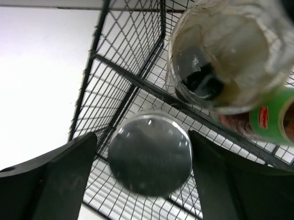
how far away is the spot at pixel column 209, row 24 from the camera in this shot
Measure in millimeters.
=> 82 mm
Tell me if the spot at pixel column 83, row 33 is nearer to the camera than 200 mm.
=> No
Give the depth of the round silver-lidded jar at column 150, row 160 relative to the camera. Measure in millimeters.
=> 115 mm
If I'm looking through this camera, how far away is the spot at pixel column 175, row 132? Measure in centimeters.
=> 11 cm
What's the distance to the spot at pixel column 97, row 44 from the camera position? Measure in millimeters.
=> 110 mm
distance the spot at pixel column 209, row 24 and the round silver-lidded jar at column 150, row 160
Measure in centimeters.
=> 8 cm
